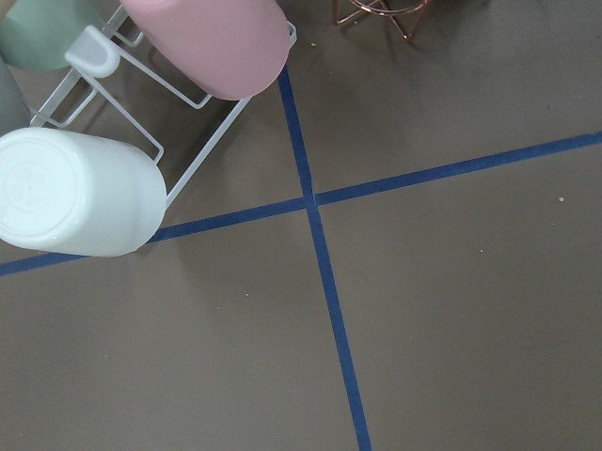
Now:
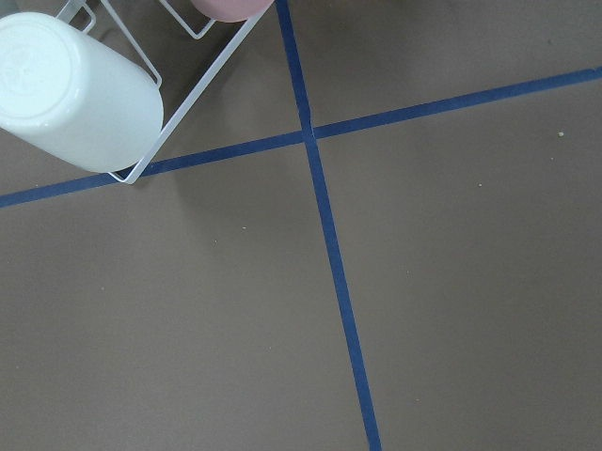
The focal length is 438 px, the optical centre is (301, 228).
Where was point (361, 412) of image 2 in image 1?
out of view
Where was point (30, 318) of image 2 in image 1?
[33, 387]
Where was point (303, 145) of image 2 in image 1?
[304, 211]
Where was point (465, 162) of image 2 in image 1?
[466, 228]
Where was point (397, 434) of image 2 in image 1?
out of view
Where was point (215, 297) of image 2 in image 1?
[219, 364]
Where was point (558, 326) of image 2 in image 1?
[561, 391]
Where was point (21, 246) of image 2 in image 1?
[23, 314]
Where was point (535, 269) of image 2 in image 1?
[538, 334]
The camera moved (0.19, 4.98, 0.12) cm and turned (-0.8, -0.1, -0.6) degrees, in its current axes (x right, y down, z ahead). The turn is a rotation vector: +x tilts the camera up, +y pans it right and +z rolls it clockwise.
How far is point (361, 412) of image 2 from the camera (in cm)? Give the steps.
Same point in image 1: out of view, so can't triangulate
Depth by eye ≈ 35.3 cm
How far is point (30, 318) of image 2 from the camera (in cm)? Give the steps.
Same point in image 1: (33, 387)
Lens distortion: small
Corrected for the turn = (33, 387) rotated by (0.8, 0.1, 0.6) degrees = (34, 377)
Disparity in y = 377 - 318 = 59 px
Pixels from centre = 377 - 228 = 149 px
Depth = (focal length * move down - pixels from centre * move ahead) / disparity = (438 * 4.98 - 149 * 0.12) / 59 = (2181.24 - 17.88) / 59 = 2163.36 / 59 = 36.7 cm
